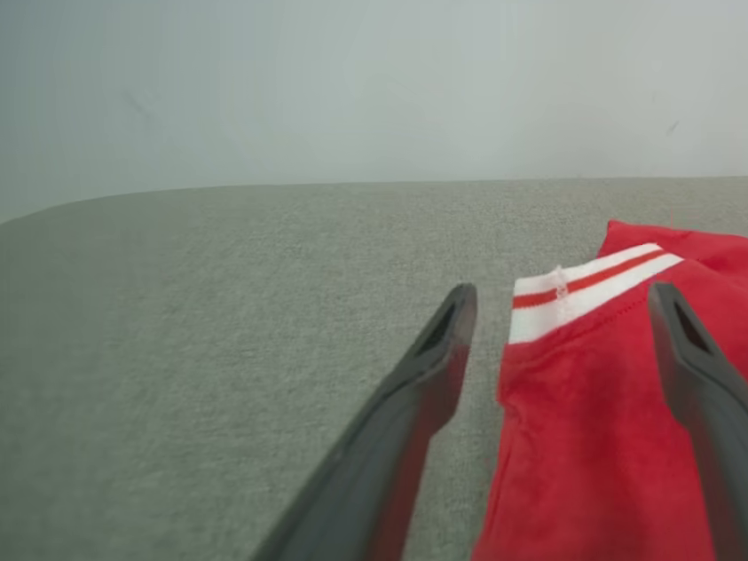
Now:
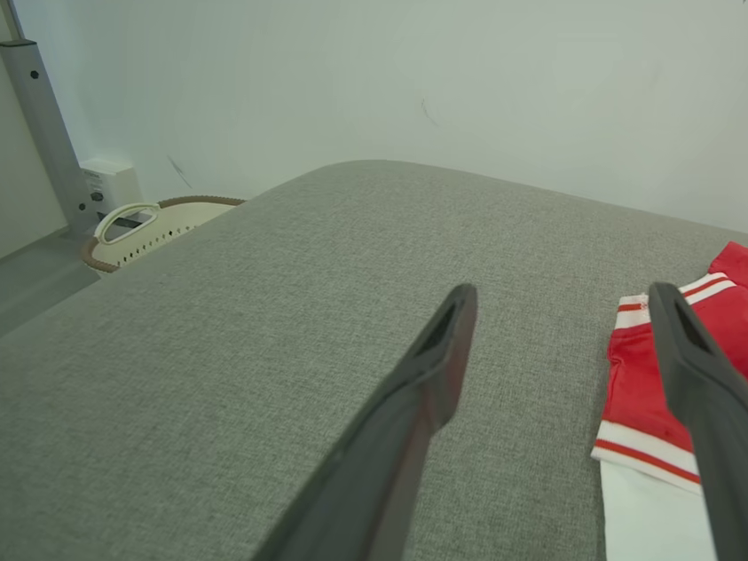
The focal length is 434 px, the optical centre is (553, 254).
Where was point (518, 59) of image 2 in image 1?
[258, 3]
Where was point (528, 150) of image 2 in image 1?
[320, 131]
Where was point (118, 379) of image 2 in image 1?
out of view
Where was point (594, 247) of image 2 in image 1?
[416, 278]
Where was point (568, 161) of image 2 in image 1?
[381, 135]
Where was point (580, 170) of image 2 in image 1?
[402, 143]
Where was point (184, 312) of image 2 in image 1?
out of view
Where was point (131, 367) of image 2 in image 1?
out of view
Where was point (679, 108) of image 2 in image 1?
[505, 35]
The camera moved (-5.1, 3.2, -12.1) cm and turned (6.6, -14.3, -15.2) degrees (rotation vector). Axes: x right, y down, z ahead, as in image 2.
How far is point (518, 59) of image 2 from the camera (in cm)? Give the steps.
Match in image 1: (258, 3)
Lens distortion: too large to triangulate
Depth by eye ~ 55.5 cm
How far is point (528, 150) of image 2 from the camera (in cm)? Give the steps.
Match in image 1: (320, 131)
Lens distortion: small
Without the rotation = (320, 131) rotated by (-6.6, 14.3, 15.2) degrees = (477, 154)
Parallax in x = 477 - 528 = -51 px
Pixels from centre = 477 - 553 = -76 px
Depth = (focal length * move right - pixels from centre * move ahead) / parallax = (434 * (-5.1) - (-76) * (-12.1)) / (-51) = (-2213.4 - 919.6) / (-51) = -3133 / (-51) = 61.4 cm
